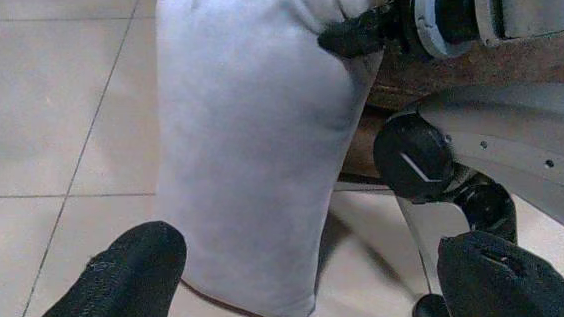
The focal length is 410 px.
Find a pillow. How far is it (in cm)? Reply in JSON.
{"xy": [250, 124], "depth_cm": 39.1}
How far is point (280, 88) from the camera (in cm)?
36.9
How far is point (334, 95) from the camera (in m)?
0.370
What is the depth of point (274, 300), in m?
0.545
